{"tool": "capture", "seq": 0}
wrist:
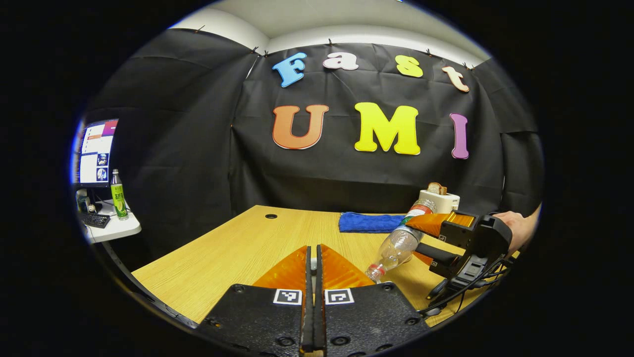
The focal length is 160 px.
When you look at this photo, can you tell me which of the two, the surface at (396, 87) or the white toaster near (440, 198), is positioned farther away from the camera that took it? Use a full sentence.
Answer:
Checking the surface at (396, 87) against the white toaster near (440, 198), the farther from the camera turns out to be the surface at (396, 87).
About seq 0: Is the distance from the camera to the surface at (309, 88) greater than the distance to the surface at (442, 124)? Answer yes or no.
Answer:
Yes.
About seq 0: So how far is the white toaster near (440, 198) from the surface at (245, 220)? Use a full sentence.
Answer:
The 3D distance between the white toaster near (440, 198) and the surface at (245, 220) comes to 77.1cm.
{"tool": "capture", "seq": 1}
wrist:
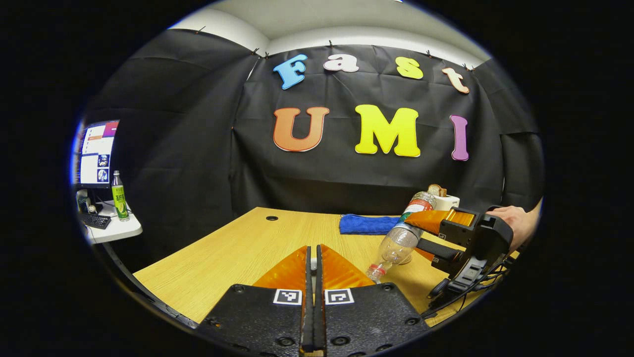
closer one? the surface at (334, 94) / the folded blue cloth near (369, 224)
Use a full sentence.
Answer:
In this photo, of the surface at (334, 94) and the folded blue cloth near (369, 224), the one closer to the camera is the folded blue cloth near (369, 224).
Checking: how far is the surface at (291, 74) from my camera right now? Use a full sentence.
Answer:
Looking through the camera, the surface at (291, 74) is about 81.6cm away.
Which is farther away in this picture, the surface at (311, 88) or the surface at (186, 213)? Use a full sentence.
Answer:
Of the surface at (311, 88) and the surface at (186, 213), the one sitting further away is the surface at (311, 88).
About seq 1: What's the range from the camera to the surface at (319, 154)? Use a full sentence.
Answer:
The distance between the lens and the surface at (319, 154) is 76.6cm.
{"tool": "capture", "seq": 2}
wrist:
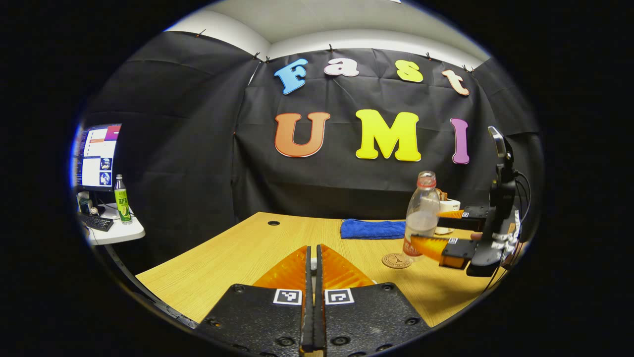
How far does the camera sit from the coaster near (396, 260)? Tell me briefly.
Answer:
Measured from the camera, the coaster near (396, 260) is 34.5cm away.
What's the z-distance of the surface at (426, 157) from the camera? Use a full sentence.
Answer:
Seen from the camera, the surface at (426, 157) lies at a depth of 65.2cm.
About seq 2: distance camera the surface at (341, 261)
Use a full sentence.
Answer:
In camera coordinates, the surface at (341, 261) has a depth of 11.1cm.
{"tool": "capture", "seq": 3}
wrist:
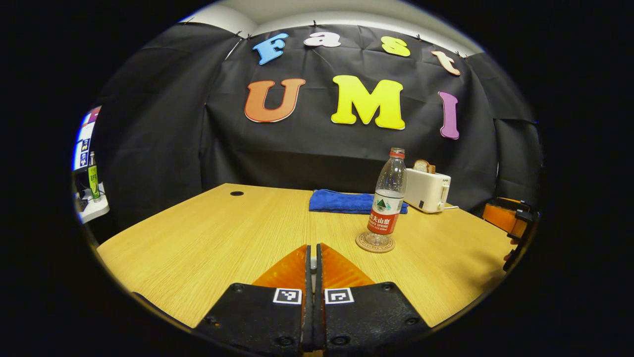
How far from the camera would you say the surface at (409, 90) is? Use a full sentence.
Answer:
The surface at (409, 90) has a depth from the camera of 55.8cm.
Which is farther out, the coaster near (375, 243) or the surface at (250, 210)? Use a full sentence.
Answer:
Comparing the coaster near (375, 243) with the surface at (250, 210), the object at greater depth is the surface at (250, 210).
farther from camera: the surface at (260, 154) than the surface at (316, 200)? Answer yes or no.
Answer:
Yes.
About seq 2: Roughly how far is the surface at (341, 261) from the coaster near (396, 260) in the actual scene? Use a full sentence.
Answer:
The vector from the surface at (341, 261) to the coaster near (396, 260) has a length of 35.4cm.
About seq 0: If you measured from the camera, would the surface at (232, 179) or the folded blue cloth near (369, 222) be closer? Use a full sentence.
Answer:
The nearer to the camera, of the surface at (232, 179) and the folded blue cloth near (369, 222), is the folded blue cloth near (369, 222).
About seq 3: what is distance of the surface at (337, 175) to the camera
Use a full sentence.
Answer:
The camera sees the surface at (337, 175) at a depth of 67.5cm.
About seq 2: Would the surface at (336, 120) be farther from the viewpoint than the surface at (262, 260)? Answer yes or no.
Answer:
Yes.
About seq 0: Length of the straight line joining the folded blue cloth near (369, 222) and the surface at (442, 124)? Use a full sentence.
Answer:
The real-world distance between the folded blue cloth near (369, 222) and the surface at (442, 124) is approximately 72.8cm.
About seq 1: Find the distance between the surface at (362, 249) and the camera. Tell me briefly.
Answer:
The surface at (362, 249) sits 41.3cm from the camera.
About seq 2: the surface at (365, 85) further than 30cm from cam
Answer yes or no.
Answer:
Yes.
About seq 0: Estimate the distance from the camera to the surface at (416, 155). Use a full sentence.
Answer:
The range from the camera to the surface at (416, 155) is 65.8cm.
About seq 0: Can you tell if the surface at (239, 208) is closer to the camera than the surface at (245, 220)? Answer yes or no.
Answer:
No.
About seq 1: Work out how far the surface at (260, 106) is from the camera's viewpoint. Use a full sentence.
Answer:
Seen from the camera, the surface at (260, 106) lies at a depth of 82.9cm.
